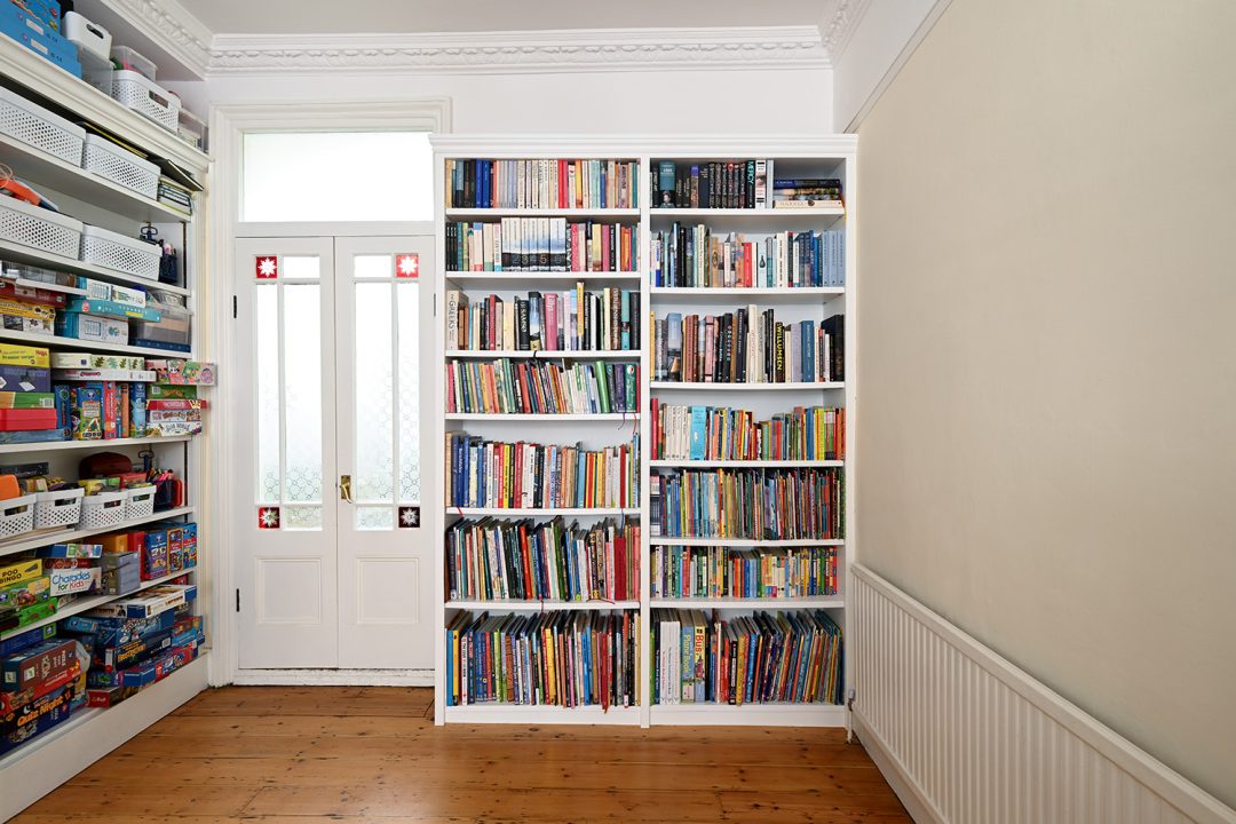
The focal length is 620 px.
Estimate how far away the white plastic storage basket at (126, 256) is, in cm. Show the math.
Opposite edges: (81, 242), (160, 263)
True span ≈ 32.7 cm
Apparent span = √((160 - 81)² + (263 - 242)²) = 82 px
Distance = focal length × true span / apparent span = 620 × 32.7 / 82 = 247.2 cm
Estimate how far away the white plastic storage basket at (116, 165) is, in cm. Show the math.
Opposite edges: (83, 149), (159, 182)
True span ≈ 32.8 cm
Apparent span = √((159 - 83)² + (182 - 149)²) = 83 px
Distance = focal length × true span / apparent span = 620 × 32.8 / 83 = 245.0 cm
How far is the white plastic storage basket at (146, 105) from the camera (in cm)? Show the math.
Opposite edges: (112, 78), (179, 116)
True span ≈ 32.3 cm
Apparent span = √((179 - 112)² + (116 - 78)²) = 77 px
Distance = focal length × true span / apparent span = 620 × 32.3 / 77 = 260.1 cm
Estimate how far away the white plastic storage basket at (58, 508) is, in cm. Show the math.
Opposite edges: (34, 508), (81, 508)
True span ≈ 17.1 cm
Apparent span = 81 - 34 = 47 px
Distance = focal length × true span / apparent span = 620 × 17.1 / 47 = 225.6 cm
